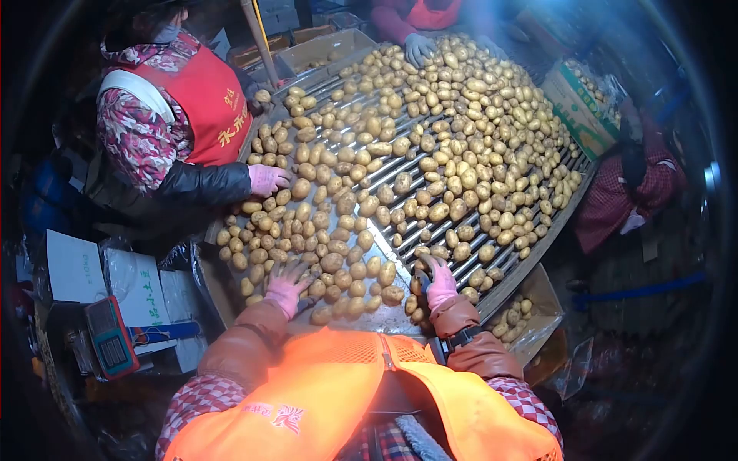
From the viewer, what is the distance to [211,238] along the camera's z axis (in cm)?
60.1

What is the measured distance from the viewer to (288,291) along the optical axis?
545mm

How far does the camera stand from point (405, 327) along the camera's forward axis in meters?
0.581

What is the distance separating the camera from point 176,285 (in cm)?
78.6

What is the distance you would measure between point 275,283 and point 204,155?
39.3cm

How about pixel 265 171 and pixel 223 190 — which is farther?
pixel 265 171

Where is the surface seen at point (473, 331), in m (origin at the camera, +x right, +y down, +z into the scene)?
(0.231, 0.224, 0.408)

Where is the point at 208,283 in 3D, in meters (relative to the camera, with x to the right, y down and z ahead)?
(-0.514, 0.204, 0.655)

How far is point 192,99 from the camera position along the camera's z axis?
38.8 centimetres

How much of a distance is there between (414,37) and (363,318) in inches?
38.22

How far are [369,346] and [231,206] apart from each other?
1.818ft

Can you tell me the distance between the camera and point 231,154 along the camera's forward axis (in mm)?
604

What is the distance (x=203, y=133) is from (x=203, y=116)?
0.046 meters

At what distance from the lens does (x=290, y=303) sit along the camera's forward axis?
1.741 ft

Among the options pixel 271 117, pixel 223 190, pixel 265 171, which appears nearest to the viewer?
pixel 223 190

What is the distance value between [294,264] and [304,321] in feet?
0.534

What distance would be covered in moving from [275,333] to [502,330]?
2.313ft

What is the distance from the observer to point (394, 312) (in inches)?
23.20

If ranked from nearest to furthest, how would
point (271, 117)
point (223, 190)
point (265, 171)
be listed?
point (223, 190) → point (265, 171) → point (271, 117)

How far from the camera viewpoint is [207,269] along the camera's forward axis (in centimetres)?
69.0

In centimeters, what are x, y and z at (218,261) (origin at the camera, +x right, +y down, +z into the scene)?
(-53.8, 14.7, 77.0)
